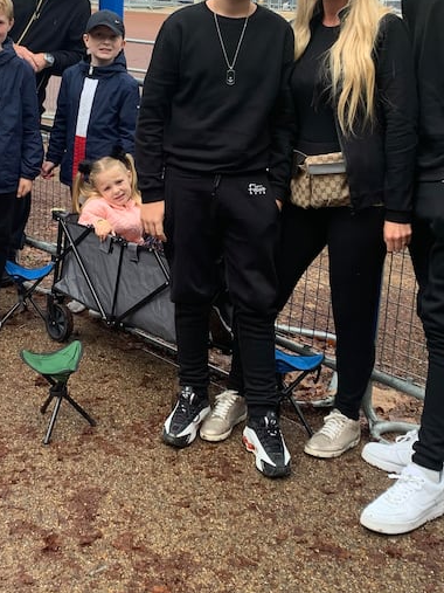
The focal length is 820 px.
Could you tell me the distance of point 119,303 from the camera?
4245 millimetres

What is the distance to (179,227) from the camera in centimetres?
346

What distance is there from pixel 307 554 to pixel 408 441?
34.3 inches

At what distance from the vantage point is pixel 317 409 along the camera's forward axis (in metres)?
4.16

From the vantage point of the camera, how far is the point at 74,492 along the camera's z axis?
10.9ft

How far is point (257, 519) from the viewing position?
326 centimetres

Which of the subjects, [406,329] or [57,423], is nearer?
[57,423]

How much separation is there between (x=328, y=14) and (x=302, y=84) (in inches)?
12.1

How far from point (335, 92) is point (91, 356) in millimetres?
2108

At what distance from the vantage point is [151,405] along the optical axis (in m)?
4.06

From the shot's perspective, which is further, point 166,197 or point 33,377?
point 33,377

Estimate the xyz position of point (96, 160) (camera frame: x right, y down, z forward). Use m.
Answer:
(-0.71, -0.77, 4.59)

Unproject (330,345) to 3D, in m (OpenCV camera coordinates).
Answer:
(0.61, 0.27, 4.91)

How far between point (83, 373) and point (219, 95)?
5.69 ft

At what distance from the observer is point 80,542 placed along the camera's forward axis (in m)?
3.05

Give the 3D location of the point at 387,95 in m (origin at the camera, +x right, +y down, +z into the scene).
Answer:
(0.62, -0.76, 3.09)

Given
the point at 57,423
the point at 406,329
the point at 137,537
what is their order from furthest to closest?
1. the point at 406,329
2. the point at 57,423
3. the point at 137,537

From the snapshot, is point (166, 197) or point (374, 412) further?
point (374, 412)

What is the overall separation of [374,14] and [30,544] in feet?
7.63

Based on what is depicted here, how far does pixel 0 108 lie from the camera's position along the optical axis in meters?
4.31

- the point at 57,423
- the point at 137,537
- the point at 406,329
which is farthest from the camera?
the point at 406,329

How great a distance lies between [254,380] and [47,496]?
97 cm

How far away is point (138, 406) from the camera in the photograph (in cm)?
403
